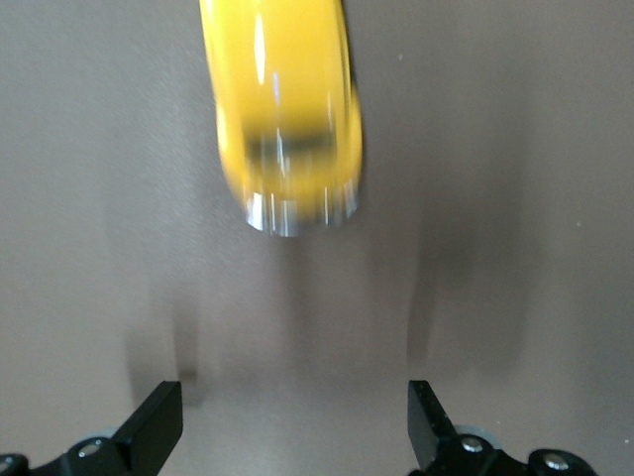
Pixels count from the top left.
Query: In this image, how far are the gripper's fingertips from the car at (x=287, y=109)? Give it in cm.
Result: 11.3 cm.
